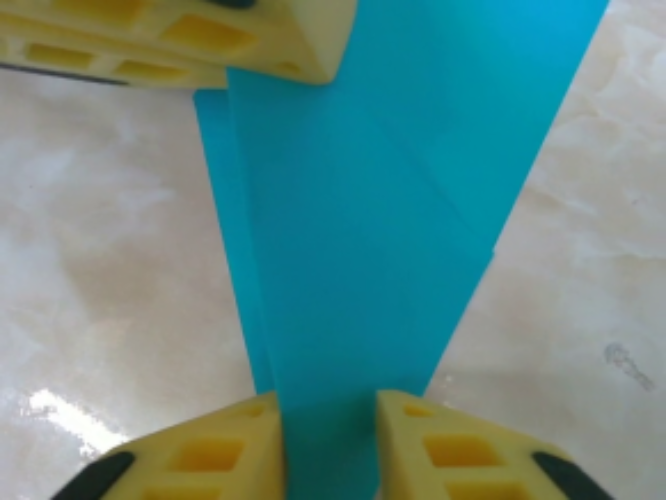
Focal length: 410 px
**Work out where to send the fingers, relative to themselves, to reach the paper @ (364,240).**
0.8 cm to the right, 3.0 cm up, 2.8 cm forward

